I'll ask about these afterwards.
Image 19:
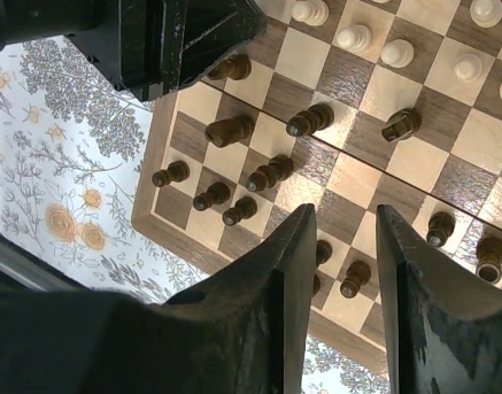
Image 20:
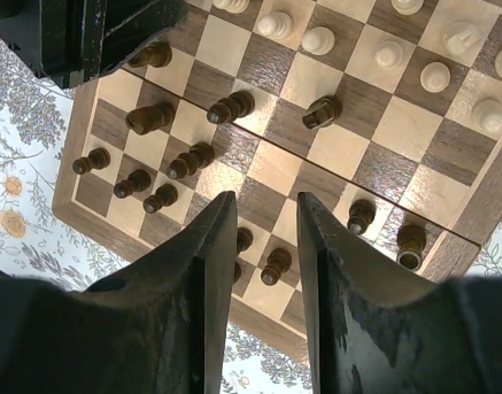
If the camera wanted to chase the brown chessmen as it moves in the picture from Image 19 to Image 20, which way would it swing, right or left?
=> left
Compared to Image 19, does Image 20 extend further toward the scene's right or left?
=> right
